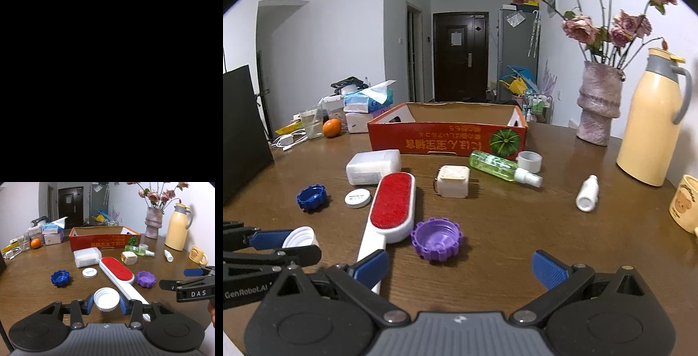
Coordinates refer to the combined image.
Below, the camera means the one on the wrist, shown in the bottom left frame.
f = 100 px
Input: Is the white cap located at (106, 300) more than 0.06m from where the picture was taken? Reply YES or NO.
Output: YES
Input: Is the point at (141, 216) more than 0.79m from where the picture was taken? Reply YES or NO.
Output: YES
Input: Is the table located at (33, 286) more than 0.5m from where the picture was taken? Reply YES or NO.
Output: NO
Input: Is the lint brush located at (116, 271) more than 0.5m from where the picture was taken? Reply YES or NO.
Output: NO
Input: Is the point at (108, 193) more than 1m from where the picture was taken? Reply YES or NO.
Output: YES
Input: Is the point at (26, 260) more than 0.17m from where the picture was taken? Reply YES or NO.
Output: YES
